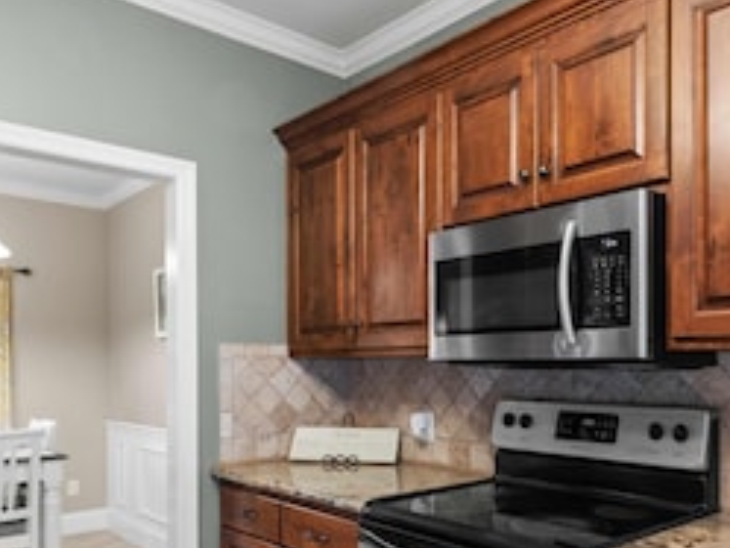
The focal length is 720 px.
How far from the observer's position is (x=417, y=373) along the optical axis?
9.52 feet

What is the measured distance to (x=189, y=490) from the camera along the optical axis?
2.80m

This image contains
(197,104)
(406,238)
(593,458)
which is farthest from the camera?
(197,104)

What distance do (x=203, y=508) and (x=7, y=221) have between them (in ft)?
13.1

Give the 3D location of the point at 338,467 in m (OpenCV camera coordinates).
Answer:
(-0.09, 0.79, 2.83)

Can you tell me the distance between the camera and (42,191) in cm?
608

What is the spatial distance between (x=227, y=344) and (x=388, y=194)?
0.94m

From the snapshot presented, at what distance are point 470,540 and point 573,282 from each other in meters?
0.70

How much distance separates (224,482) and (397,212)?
123 cm

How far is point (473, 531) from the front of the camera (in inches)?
63.3

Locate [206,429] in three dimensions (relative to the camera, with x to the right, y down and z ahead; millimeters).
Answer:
(-606, 639, 2891)

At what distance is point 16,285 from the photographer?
5940 millimetres

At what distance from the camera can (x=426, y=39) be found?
313 cm

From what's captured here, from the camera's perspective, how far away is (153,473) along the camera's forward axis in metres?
5.20

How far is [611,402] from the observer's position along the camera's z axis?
2100 mm

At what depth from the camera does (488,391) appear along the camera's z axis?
2578mm

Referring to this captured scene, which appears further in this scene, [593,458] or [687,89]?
[593,458]

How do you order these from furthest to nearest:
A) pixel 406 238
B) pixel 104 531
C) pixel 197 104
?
pixel 104 531, pixel 197 104, pixel 406 238

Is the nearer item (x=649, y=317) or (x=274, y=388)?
(x=649, y=317)

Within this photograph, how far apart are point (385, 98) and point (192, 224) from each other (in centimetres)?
93

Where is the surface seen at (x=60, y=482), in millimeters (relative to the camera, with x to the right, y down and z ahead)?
(-1529, 1098, 3786)

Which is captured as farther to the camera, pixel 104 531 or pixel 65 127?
pixel 104 531

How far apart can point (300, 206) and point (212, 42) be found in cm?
73
